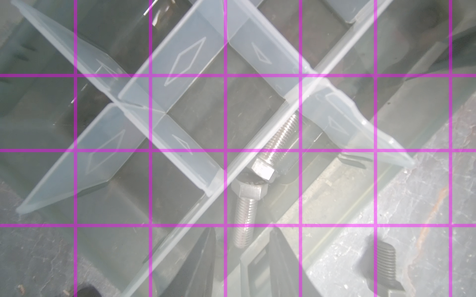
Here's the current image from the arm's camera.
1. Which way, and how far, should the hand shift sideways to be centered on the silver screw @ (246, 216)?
right 0.5 cm
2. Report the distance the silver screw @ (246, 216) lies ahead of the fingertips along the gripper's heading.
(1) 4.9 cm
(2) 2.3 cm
(2) 2.3 cm
